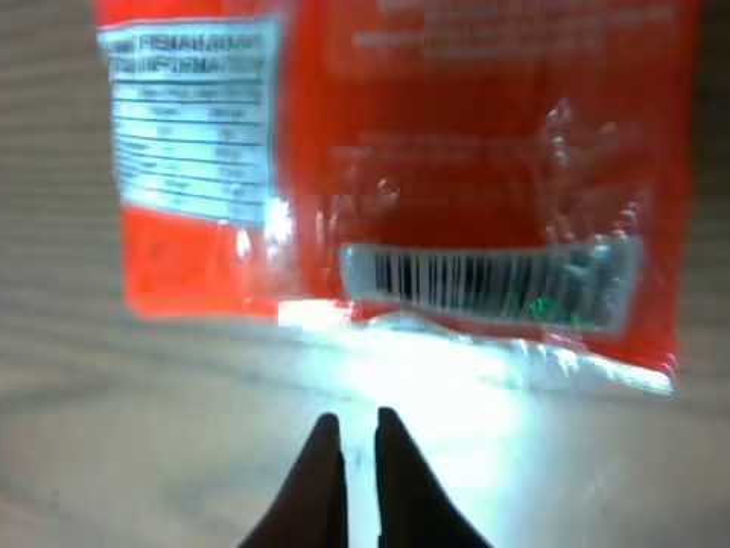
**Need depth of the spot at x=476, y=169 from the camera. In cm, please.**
6.3 cm

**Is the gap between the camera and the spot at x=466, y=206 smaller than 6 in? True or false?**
True

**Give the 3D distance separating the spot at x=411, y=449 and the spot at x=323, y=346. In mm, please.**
48 mm

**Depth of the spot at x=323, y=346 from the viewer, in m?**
0.119 m

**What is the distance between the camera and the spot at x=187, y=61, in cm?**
7.0 cm

